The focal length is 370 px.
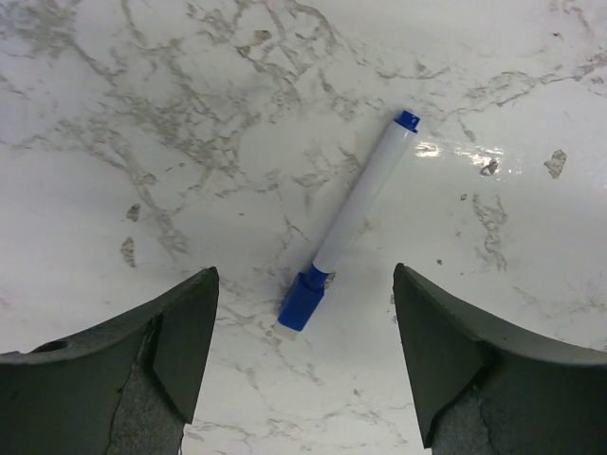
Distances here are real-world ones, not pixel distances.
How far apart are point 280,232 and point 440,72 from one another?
8.8 cm

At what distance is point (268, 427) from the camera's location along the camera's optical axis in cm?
22.1

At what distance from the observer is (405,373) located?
195 millimetres

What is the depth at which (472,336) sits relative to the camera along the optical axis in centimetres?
8.0

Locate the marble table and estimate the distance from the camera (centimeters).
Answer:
(142, 114), 14.2 centimeters

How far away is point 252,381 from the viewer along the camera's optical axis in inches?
8.02

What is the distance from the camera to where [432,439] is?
0.10m

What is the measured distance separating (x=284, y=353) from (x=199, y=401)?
65mm

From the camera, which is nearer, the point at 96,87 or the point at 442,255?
the point at 96,87

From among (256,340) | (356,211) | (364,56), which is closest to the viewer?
(364,56)

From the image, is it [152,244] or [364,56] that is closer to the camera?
[364,56]

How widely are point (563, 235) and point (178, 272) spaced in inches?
6.70

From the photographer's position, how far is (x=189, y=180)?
0.15m

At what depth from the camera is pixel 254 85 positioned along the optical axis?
13.5cm

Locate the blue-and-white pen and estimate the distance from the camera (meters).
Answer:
(356, 213), 0.154 meters

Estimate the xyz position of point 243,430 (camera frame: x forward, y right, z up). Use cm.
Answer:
(22.3, -4.0, -12.2)

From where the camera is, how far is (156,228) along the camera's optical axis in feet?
0.54

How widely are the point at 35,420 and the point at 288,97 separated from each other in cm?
11.7

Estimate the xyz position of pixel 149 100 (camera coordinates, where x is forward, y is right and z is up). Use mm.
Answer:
(140, -60, 48)
